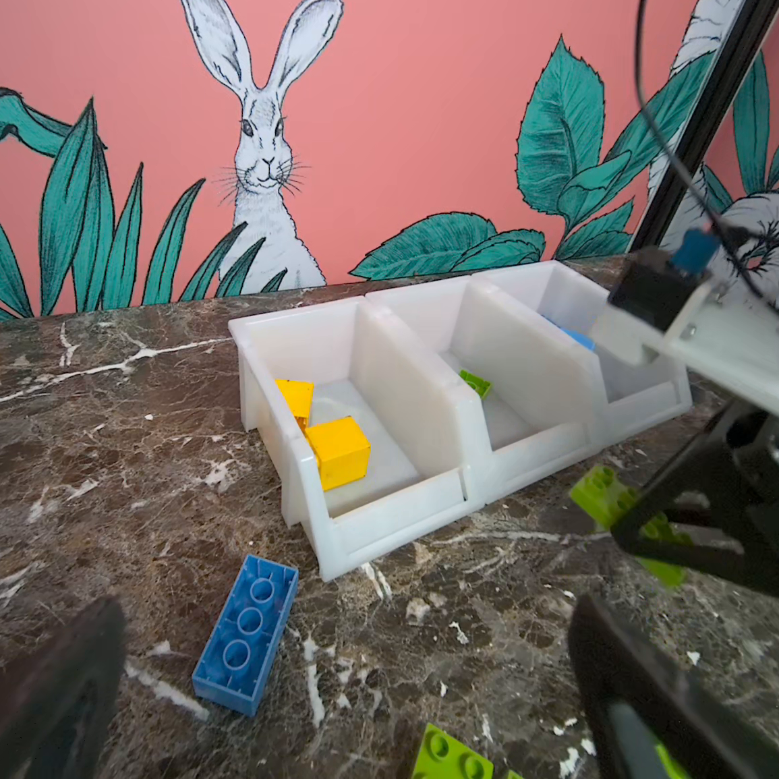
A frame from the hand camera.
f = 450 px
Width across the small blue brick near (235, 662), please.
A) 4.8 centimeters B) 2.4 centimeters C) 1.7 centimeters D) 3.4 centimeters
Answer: D
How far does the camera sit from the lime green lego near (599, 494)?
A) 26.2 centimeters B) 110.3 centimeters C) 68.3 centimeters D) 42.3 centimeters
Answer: A
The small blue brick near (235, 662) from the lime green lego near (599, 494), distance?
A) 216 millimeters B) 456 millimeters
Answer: A
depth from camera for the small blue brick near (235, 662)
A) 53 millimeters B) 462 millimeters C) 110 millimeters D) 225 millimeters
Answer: D
